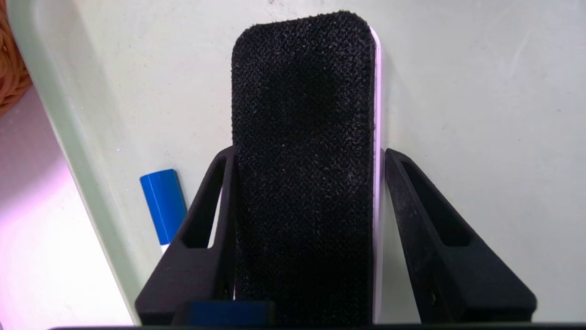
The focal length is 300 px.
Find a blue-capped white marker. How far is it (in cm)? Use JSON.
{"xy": [159, 182], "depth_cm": 13.5}
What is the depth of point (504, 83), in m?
0.094
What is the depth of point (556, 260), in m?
0.096
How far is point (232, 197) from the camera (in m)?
0.105
